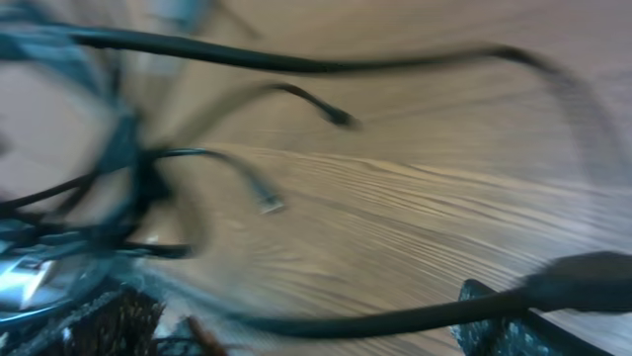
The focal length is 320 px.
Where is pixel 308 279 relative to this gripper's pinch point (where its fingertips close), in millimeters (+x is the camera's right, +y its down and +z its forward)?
(-6, 106, 344)

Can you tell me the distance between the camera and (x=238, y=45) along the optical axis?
1.03 metres

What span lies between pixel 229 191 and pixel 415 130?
1.469 ft

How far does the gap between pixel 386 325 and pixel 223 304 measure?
32.6 cm

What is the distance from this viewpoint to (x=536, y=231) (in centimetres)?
27.6

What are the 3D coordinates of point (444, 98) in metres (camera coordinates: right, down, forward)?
(0.168, -0.099, 0.407)

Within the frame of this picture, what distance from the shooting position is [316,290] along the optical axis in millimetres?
421

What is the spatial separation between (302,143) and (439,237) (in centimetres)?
32.6

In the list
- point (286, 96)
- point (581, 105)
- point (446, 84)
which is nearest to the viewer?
point (581, 105)

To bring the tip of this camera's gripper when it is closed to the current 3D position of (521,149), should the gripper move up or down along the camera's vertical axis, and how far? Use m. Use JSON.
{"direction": "up", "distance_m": 0.061}

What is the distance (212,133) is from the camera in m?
0.96

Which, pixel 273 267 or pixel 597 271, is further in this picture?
pixel 273 267

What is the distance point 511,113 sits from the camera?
1.104 feet

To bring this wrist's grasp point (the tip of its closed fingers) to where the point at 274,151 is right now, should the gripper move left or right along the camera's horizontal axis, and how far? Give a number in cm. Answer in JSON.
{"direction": "left", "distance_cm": 7.9}

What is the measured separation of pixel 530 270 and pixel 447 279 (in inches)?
2.79

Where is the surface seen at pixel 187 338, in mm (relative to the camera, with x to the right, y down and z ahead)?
(-213, 274, 537)

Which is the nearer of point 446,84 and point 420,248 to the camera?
point 420,248

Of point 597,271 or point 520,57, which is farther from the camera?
point 520,57

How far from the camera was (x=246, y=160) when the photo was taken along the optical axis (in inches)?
28.61

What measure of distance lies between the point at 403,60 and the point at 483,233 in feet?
0.99

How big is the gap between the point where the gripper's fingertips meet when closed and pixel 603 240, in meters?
0.27

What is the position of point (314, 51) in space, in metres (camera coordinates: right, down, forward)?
(0.003, -0.279, 0.719)

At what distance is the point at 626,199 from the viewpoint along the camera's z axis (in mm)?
244

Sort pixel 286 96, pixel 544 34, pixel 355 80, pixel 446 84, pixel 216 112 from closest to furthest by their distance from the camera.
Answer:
pixel 544 34 → pixel 446 84 → pixel 355 80 → pixel 286 96 → pixel 216 112

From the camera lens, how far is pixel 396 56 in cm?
51.1

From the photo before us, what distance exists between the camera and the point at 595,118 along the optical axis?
0.919ft
